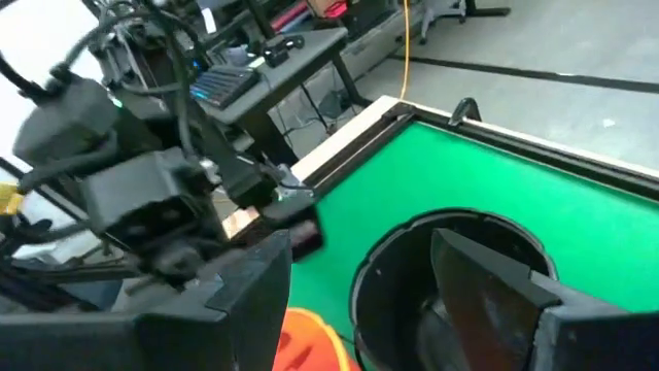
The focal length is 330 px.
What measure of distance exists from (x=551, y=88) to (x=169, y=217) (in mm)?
2252

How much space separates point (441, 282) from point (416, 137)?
2.071 feet

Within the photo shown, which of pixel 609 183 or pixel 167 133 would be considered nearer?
pixel 167 133

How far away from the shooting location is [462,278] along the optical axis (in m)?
0.086

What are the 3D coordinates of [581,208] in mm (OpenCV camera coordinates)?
(319, 28, 429)

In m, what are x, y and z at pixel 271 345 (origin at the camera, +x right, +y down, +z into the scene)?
(-0.016, 0.040, 0.084)

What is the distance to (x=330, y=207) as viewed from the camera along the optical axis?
2.193 ft

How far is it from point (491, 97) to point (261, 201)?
6.404ft

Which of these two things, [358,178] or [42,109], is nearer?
[42,109]

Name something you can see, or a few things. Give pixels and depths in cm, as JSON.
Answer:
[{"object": "black bucket", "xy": [403, 282], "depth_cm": 38.8}]

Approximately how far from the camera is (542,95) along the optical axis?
6.247ft

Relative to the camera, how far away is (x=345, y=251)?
56.4cm

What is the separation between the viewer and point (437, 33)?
125.99 inches

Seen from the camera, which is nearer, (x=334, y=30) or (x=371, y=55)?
(x=334, y=30)

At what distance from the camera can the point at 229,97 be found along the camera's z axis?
0.959 meters

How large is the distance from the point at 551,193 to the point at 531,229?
6.7 cm

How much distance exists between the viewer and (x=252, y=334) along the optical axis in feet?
0.229

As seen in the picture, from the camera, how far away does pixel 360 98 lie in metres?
2.869
